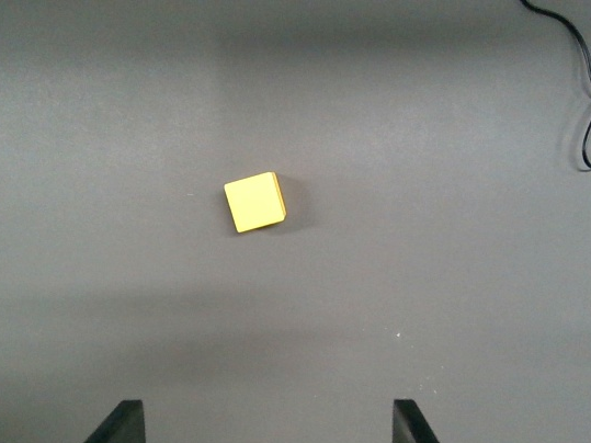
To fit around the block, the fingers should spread 0.055 m.
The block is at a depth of 0.425 m.
